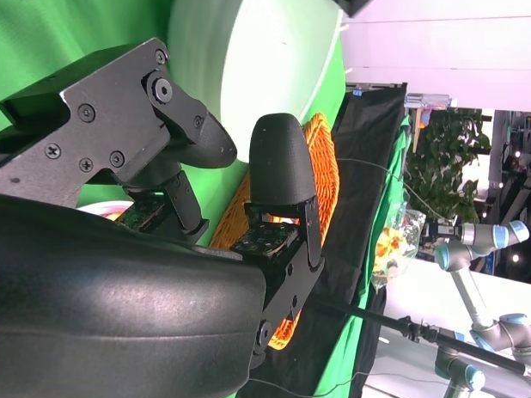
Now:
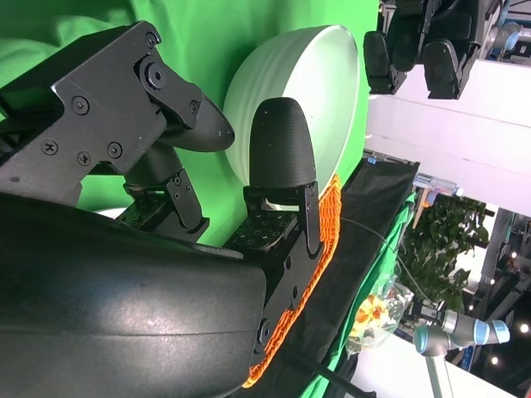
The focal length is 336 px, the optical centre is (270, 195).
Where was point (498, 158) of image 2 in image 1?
[487, 59]
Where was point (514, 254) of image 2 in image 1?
[517, 153]
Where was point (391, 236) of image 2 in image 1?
[393, 165]
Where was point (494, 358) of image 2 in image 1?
[515, 256]
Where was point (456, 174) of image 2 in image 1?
[447, 86]
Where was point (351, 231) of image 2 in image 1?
[352, 170]
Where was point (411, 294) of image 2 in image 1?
[423, 216]
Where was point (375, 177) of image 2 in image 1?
[364, 109]
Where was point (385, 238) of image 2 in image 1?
[387, 168]
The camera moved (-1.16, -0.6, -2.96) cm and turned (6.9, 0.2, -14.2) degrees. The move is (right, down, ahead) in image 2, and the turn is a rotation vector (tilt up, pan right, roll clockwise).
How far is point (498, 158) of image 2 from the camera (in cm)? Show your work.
Same point in image 1: (487, 59)
Lens distortion: small
With the camera's turn undone = (487, 59) rotated by (-6.9, -0.2, 14.2) degrees = (500, 158)
Shift in x = 500 - 498 = 2 px, too small to triangulate
Depth by eye: about 219.1 cm
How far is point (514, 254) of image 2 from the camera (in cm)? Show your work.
Same point in image 1: (517, 153)
Lens distortion: small
With the camera's turn undone = (517, 153) rotated by (-6.9, -0.2, 14.2) degrees = (514, 255)
Shift in y = 255 - 254 = 1 px, too small to triangulate
Depth by eye: about 501.1 cm
